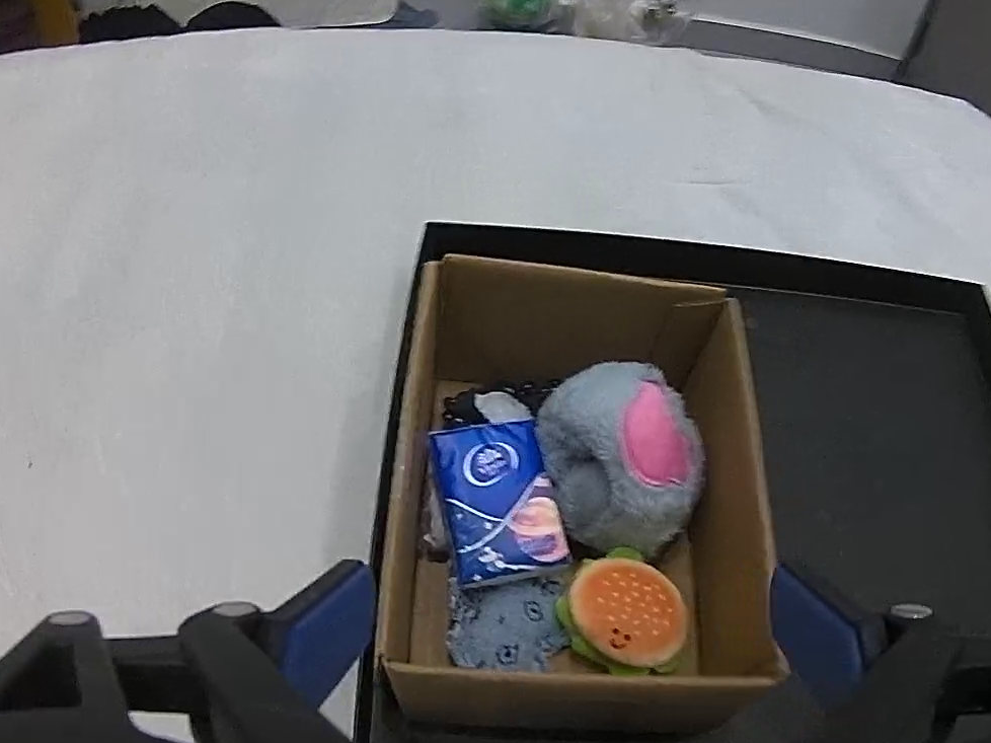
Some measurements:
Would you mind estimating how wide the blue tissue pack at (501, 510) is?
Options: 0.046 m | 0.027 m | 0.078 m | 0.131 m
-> 0.046 m
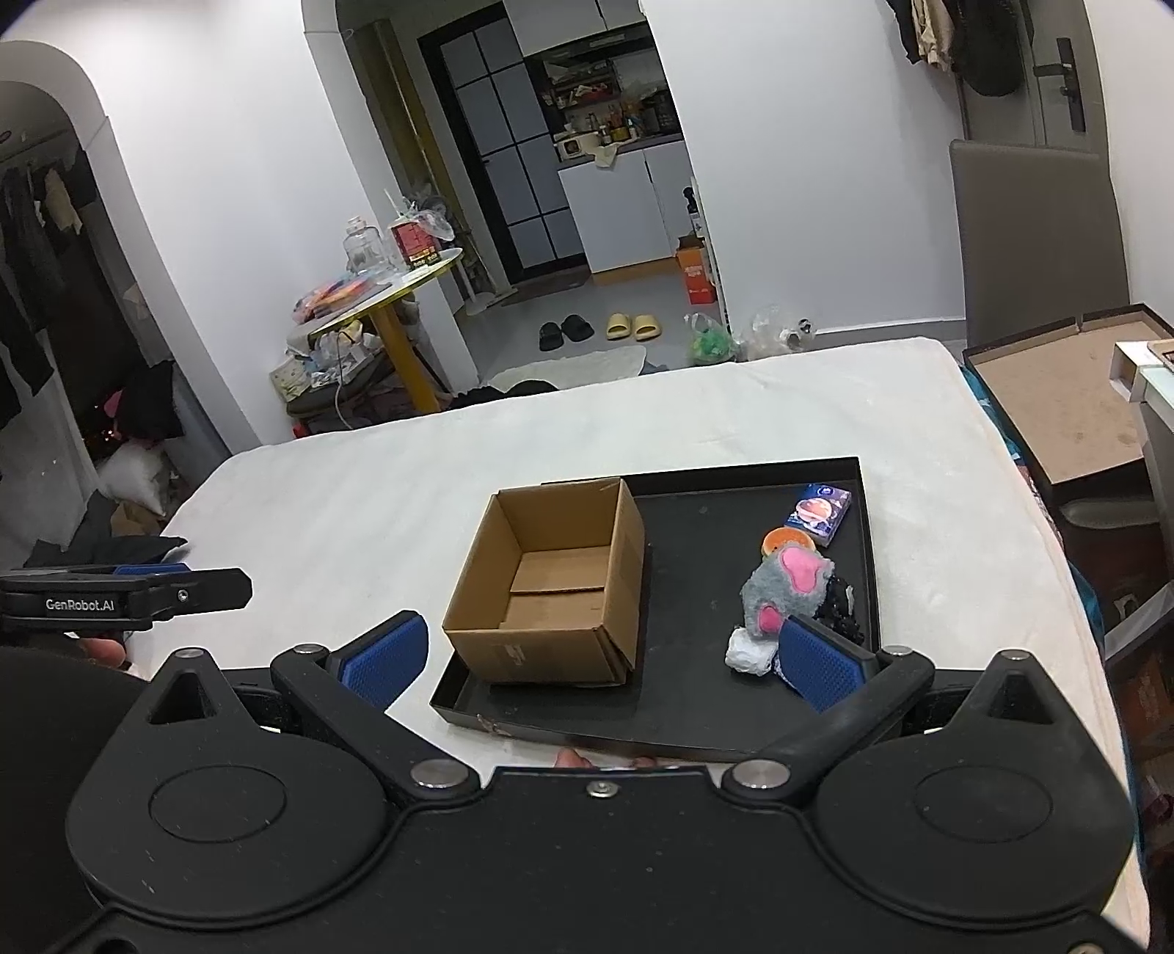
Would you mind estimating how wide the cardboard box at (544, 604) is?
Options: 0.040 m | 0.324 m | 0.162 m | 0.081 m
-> 0.162 m
